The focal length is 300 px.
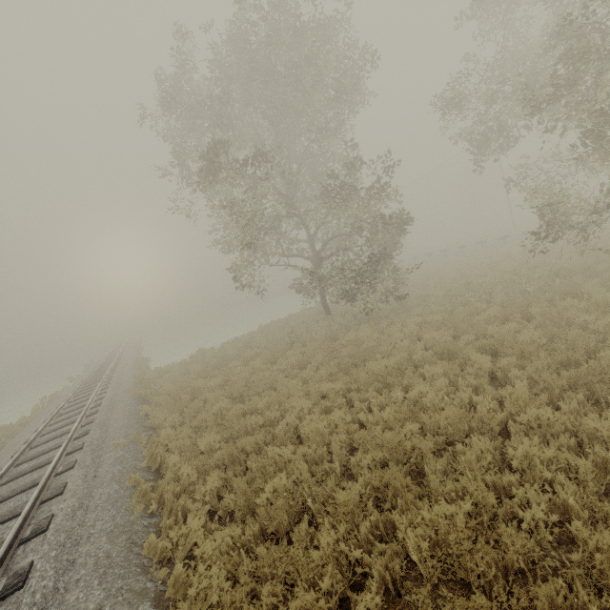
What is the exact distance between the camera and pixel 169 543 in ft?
15.1

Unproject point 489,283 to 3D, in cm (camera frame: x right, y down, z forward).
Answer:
(878, -102, 1452)

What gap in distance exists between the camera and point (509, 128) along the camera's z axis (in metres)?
14.8

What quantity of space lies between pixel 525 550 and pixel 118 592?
16.7 ft

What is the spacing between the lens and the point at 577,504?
353 cm

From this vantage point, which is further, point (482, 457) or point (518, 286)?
point (518, 286)

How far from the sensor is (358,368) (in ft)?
32.3

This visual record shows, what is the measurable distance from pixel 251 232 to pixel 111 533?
10.9 m

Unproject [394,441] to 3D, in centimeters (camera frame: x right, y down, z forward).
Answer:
(155, 238, 532)

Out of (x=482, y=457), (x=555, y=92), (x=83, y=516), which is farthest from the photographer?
(x=555, y=92)

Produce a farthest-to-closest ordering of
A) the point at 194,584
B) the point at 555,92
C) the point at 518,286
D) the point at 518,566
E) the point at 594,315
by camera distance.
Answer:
the point at 518,286 → the point at 555,92 → the point at 594,315 → the point at 194,584 → the point at 518,566

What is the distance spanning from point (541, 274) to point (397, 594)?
1431 centimetres

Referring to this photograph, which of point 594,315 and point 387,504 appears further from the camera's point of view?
point 594,315

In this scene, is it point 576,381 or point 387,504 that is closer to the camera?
point 387,504

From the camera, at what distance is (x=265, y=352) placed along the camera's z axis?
15398 millimetres

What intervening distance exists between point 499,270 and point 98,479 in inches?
746

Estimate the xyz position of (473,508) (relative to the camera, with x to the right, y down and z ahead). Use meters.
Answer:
(2.25, 2.72, 4.07)

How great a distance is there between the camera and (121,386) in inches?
705

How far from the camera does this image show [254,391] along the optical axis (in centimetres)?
1056

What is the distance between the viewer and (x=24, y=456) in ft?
34.2

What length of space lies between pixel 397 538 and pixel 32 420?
2105 centimetres

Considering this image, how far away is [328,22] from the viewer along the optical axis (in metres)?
15.1

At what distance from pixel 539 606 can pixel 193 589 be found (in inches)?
144
